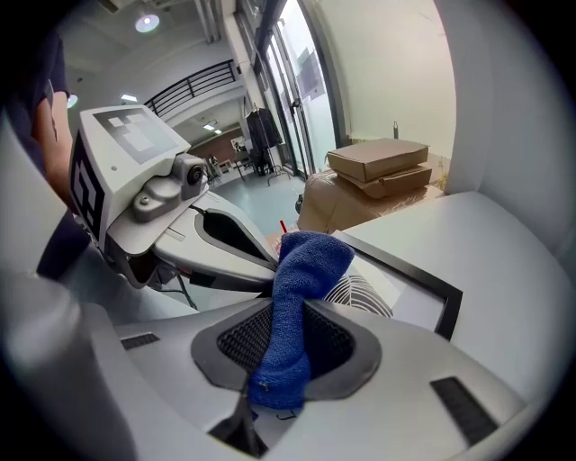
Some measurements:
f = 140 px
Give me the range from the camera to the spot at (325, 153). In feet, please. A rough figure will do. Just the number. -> 5
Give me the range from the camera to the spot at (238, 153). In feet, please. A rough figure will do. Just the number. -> 12
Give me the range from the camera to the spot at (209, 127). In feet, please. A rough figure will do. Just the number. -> 11
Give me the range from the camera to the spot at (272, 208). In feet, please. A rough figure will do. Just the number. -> 7
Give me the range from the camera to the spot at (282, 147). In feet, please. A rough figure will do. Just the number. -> 10
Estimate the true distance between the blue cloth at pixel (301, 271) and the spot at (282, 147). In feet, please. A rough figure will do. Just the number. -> 12
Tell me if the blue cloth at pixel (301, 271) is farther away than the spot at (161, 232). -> yes
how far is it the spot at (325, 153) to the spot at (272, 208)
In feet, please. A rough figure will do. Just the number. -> 3
